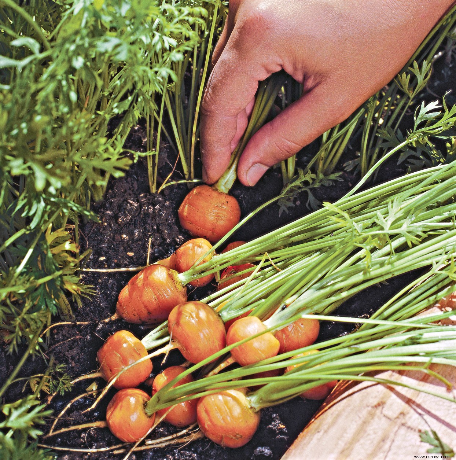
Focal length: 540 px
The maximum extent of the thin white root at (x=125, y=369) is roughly 5.4 cm.
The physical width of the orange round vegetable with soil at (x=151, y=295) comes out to 2.8 cm.
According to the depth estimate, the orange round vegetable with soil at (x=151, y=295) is 27.5 cm from the camera.
